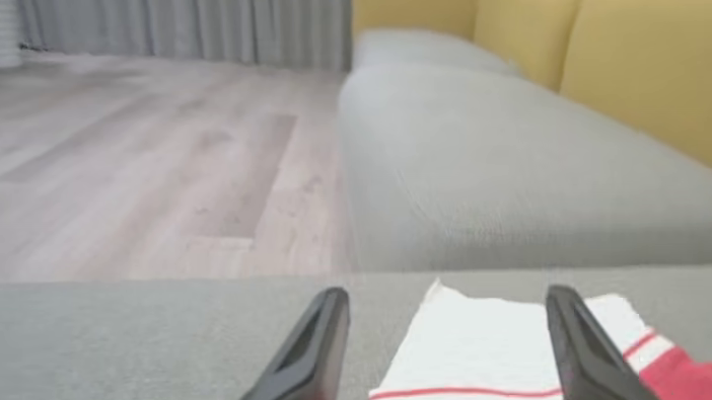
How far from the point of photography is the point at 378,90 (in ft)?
3.700

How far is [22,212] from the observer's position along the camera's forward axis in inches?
51.67

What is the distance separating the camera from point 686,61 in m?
0.918

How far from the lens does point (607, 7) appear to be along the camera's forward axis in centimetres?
127.7

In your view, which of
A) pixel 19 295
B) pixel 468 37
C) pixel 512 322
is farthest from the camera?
pixel 468 37

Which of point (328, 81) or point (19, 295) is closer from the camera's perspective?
point (19, 295)

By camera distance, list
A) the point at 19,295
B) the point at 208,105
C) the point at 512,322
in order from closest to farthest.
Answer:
the point at 512,322
the point at 19,295
the point at 208,105

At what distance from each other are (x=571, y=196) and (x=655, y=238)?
0.111 m

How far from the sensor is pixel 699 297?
32.5cm

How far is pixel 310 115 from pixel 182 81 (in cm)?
89.7

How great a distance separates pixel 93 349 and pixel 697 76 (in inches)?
40.77

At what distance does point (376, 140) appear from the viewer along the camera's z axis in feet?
2.777

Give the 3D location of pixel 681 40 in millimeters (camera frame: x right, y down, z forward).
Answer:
(652, -331, 941)

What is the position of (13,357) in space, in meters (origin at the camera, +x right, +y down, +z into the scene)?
(-0.177, 0.083, 0.276)

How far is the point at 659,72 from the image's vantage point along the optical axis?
1.004 metres

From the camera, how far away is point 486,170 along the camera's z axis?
624 mm

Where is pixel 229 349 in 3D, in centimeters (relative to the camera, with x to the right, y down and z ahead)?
(-6.8, 8.2, 27.5)

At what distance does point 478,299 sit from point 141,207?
120.7 cm

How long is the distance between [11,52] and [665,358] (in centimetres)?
332.9

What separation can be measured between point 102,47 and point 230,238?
2843mm

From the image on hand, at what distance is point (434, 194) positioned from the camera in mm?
591

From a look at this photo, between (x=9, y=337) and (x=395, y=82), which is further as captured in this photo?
(x=395, y=82)

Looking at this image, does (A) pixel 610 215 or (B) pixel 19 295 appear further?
(A) pixel 610 215
